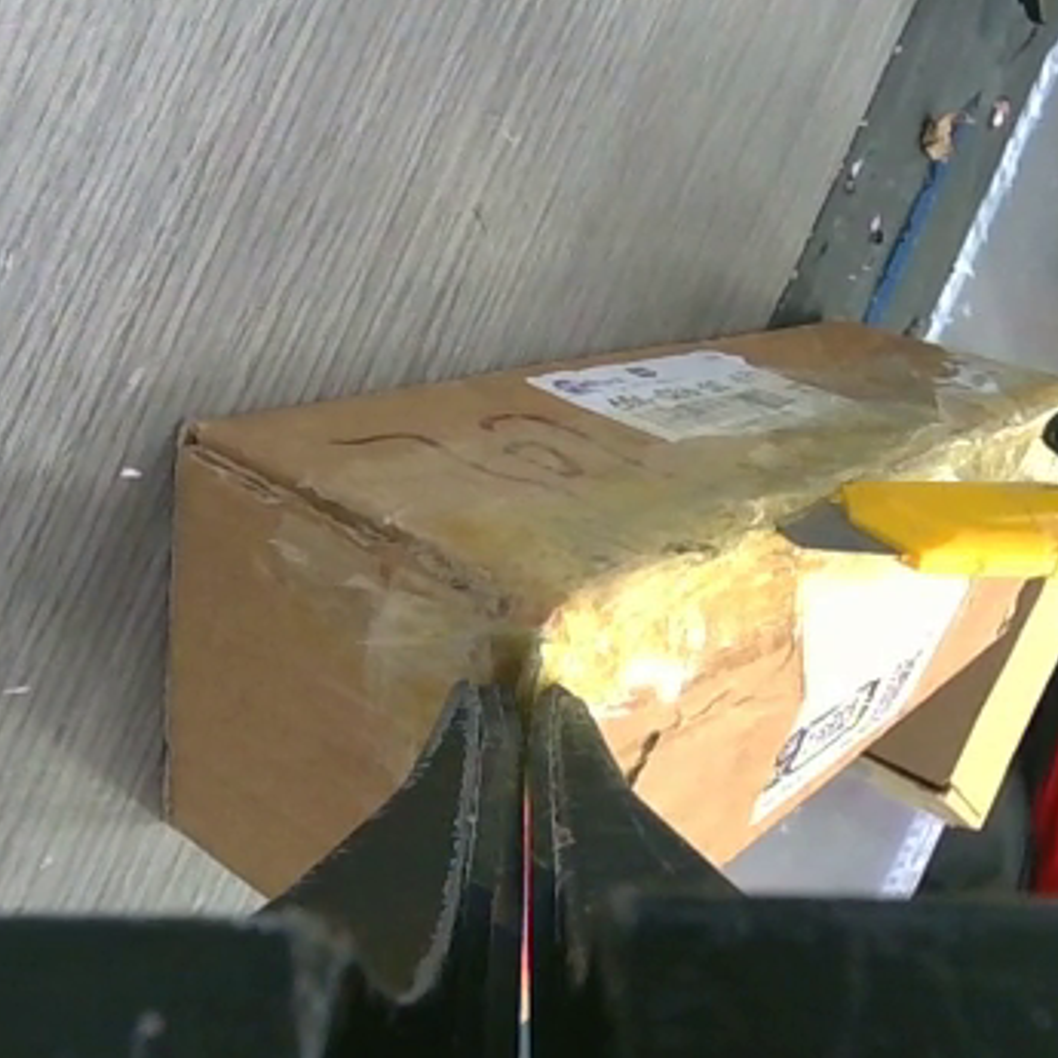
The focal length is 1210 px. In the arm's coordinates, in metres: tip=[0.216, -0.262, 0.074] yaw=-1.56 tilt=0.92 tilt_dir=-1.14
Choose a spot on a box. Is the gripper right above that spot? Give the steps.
Box: at (556, 522)
Going straight down, the gripper lands at: (355, 626)
Offset right in the picture ~ 0.020 m
Offset up in the picture ~ 0.014 m
Picture right, in the arm's axes = (cos(yaw), sin(yaw)) = (cos(-1.56), sin(-1.56)) = (0.011, -1.000)
Picture up, in the arm's axes = (-sin(yaw), cos(yaw)) = (1.000, 0.011)
Move = offset right * picture right + offset up * picture up = 0.020 * (0.011, -1.000) + 0.014 * (1.000, 0.011) = (0.014, -0.020) m
Goal = tip + move = (0.216, -0.262) + (0.014, -0.020) = (0.230, -0.282) m
Length of the move = sqrt(0.014**2 + (-0.020)**2) = 0.024 m
Lined up (within 0.02 m)? 0.024 >= 0.02, so no
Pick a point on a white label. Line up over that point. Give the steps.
White label: at (700, 394)
Going straight down, the gripper lands at: (355, 626)
Offset right in the picture ~ 0.101 m
Offset up in the picture ~ -0.002 m
Picture right, in the arm's axes = (cos(yaw), sin(yaw)) = (cos(-1.56), sin(-1.56)) = (0.011, -1.000)
Picture up, in the arm's axes = (-sin(yaw), cos(yaw)) = (1.000, 0.011)
Move = offset right * picture right + offset up * picture up = 0.101 * (0.011, -1.000) + (-0.002) * (1.000, 0.011) = (-0.001, -0.101) m
Goal = tip + move = (0.216, -0.262) + (-0.001, -0.101) = (0.215, -0.363) m
Length of the move = sqrt((-0.001)**2 + (-0.101)**2) = 0.101 m
Already lined up (within 0.02 m)? 0.101 >= 0.02, so no
